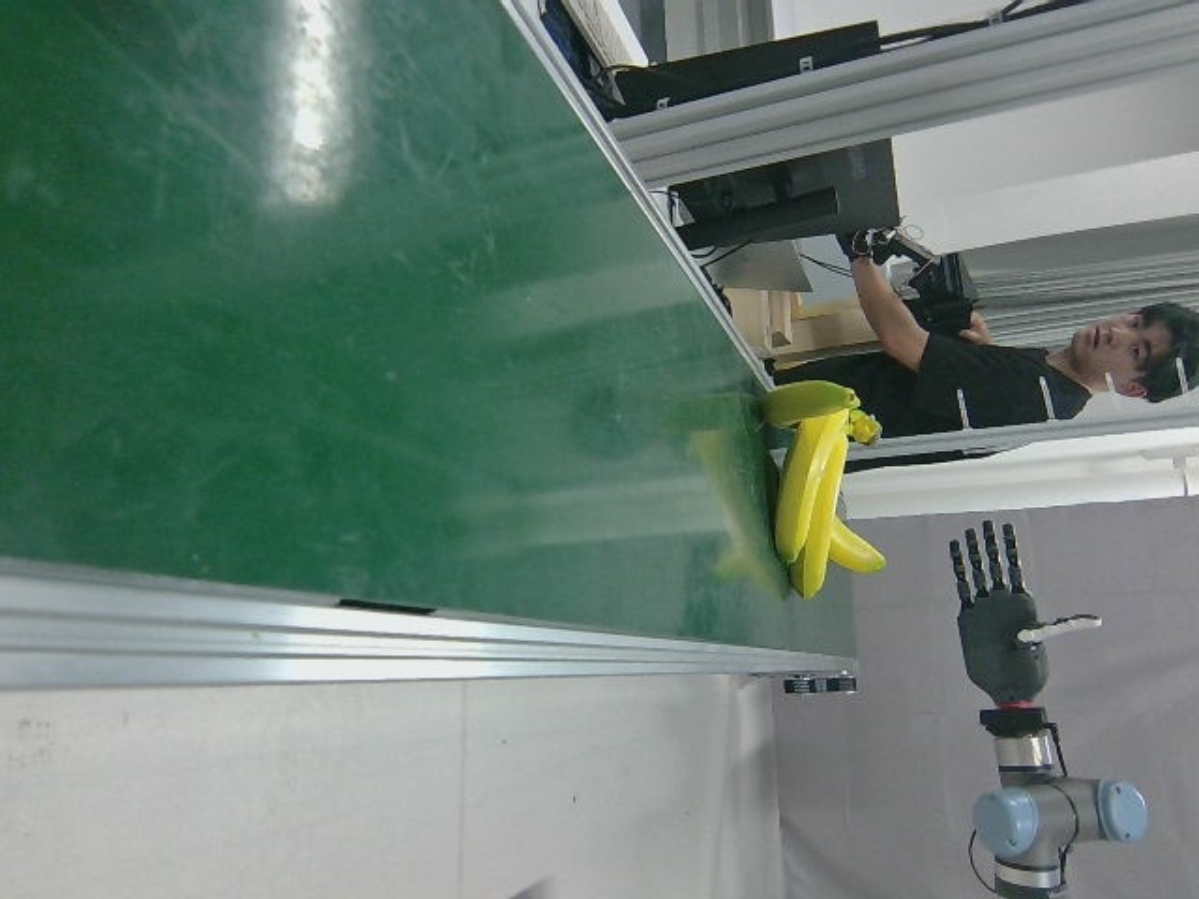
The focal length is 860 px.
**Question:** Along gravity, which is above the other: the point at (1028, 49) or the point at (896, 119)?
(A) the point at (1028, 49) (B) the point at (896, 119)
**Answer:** A

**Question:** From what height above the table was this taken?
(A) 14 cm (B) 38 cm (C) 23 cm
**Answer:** A

